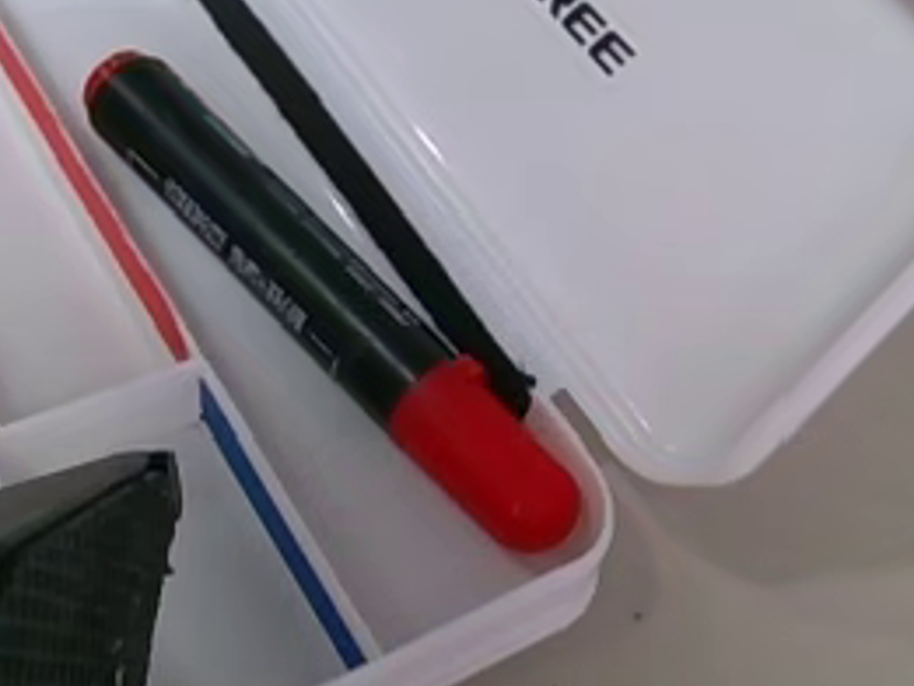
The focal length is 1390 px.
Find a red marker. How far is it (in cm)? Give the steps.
Pixel: (253, 222)
Edges: (298, 338), (370, 267)
Apparent size = sqrt((370 - 298)^2 + (338 - 267)^2) = 101 px
Actual size: about 1.7 cm
Distance from the camera = focal length * actual size / apparent size = 1390 * 1.7 / 101 = 23.4 cm
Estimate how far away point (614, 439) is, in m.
0.22
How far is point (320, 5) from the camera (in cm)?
26.1
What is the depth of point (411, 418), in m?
0.22
